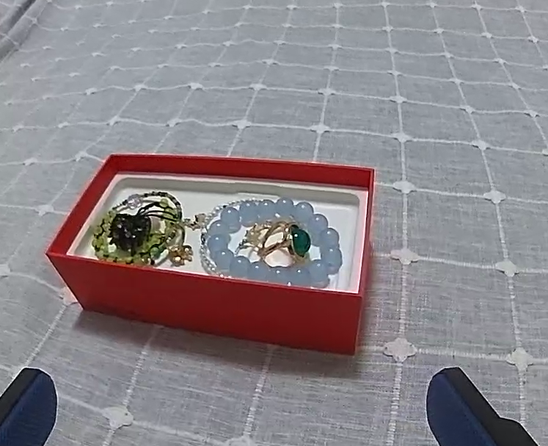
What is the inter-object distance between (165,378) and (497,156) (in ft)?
1.04

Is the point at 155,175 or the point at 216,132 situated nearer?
the point at 155,175

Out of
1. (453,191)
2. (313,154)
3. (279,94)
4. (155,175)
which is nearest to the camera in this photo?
(155,175)

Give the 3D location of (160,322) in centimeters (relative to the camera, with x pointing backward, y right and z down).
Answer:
(-26.4, -6.9, 6.1)

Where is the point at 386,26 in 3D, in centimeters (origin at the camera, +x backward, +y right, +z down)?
(-58.5, 16.2, -28.0)

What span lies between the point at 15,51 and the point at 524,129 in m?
0.83

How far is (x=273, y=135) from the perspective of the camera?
398mm

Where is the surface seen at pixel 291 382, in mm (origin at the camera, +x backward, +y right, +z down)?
(-231, 10, 85)

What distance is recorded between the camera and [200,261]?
0.835 ft

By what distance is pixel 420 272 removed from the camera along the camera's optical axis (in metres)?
0.27

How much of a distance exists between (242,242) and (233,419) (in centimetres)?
9.9

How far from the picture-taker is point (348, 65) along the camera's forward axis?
0.51 metres

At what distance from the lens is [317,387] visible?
22.7 centimetres

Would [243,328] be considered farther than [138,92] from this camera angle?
No

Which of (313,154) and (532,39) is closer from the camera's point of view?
(313,154)

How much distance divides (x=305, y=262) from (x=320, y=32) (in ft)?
1.49

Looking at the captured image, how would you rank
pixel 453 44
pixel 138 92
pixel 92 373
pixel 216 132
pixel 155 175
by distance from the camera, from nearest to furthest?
1. pixel 92 373
2. pixel 155 175
3. pixel 216 132
4. pixel 138 92
5. pixel 453 44

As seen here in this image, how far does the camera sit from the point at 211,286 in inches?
8.69

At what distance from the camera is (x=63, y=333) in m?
0.26

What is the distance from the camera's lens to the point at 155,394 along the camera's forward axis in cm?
23.0

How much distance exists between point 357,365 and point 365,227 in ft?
0.25

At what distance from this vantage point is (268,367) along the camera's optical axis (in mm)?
239

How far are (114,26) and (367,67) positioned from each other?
1.598ft
